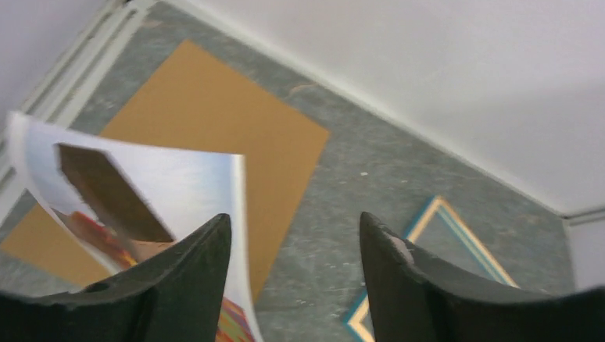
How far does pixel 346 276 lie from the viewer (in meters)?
0.552

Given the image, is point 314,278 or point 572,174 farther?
point 572,174

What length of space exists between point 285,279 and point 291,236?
2.62 inches

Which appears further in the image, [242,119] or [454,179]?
[454,179]

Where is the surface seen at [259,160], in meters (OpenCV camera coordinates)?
(-0.070, -0.017, 0.556)

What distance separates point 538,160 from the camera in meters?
0.770

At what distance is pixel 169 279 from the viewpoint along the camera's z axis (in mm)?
77

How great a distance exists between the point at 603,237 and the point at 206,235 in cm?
108.9

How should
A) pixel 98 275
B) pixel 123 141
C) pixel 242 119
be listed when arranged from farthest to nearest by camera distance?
pixel 242 119, pixel 123 141, pixel 98 275

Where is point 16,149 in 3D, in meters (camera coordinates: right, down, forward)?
(-0.363, -0.027, 0.420)

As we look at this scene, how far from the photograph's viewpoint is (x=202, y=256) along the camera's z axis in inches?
3.91

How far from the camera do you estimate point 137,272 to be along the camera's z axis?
0.274 feet

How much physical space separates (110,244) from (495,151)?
0.785m

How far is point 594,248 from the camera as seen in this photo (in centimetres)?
85.4

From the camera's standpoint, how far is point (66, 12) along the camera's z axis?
0.476 metres

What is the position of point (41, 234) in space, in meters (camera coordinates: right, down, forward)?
(-0.310, 0.075, 0.390)

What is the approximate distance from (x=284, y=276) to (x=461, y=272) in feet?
1.474

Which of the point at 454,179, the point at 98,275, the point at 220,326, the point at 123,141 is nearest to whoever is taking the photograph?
the point at 98,275

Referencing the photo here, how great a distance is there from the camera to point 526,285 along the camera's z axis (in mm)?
737

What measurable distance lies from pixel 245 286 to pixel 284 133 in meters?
0.264

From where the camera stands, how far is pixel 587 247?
0.866 meters

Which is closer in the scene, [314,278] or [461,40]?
[314,278]

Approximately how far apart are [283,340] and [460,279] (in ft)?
1.495
